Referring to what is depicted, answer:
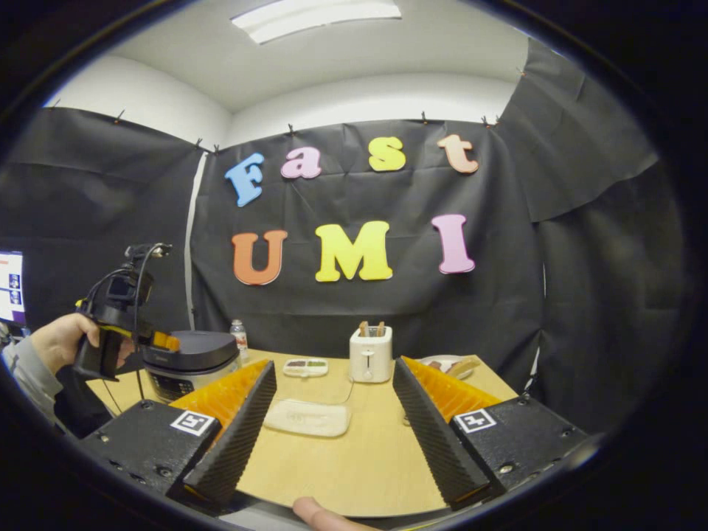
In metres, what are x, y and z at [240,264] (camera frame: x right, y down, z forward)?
(-0.562, -0.008, 1.072)

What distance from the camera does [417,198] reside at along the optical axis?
1.086 m

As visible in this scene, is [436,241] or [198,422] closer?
[198,422]

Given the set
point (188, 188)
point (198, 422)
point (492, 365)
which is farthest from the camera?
point (188, 188)

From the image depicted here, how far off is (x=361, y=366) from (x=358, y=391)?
0.085 meters

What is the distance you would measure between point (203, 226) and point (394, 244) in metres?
1.035

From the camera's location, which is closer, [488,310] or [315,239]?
[488,310]

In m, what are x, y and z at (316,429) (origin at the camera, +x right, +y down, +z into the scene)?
(-0.068, 0.388, 0.375)

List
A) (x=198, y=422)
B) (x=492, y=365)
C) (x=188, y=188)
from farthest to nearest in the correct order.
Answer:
(x=188, y=188)
(x=492, y=365)
(x=198, y=422)

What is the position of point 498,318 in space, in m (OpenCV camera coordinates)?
(0.653, 0.262, 0.886)

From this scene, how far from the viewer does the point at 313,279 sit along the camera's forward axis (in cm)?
107.9

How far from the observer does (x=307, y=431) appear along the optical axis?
36.6cm

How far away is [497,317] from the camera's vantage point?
0.889 m

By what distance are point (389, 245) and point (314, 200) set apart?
0.450 m

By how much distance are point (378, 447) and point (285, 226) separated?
1064 mm

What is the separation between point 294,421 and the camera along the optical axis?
40.1 cm

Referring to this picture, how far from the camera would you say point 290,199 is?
1.129 m

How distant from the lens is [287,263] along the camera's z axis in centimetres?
108.1

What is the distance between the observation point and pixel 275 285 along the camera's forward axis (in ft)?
3.509

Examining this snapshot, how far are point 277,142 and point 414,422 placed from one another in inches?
58.00

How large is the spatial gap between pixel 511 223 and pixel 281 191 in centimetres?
117.0

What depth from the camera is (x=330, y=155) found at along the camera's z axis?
115.5cm

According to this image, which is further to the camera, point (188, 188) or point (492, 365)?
point (188, 188)
